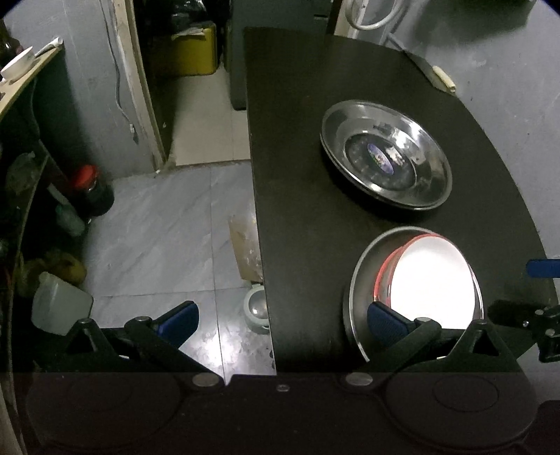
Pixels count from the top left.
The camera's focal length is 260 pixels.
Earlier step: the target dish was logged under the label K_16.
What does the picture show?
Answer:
A robot gripper's view of a dark table with two metal dishes, one holding a white and red cup-like object, beside a grey tiled floor.
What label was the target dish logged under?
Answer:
K_16
Looking at this photo, is the spot at pixel column 300, row 191 farther from the camera than the yellow bin seen at column 194, row 51? (yes/no)
Answer:
No.
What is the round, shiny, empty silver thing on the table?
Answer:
It is a metal bowl or plate.
Tell me if the spot at pixel column 236, row 151 is nearer to the camera than 0.5 metres. (yes/no)
Answer:
No.
What's the distance between the black table seen at column 298, row 217 and the spot at pixel column 141, row 282? Use m.
Answer:
0.891
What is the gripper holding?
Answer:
The gripper on the left is open and empty, and the one on the right has its fingers around the rim of the metal dish, though it's not clear if it is gripping it.
I want to know how far the black table seen at column 298, row 217 is from the camera. Use m.
Answer:
0.240
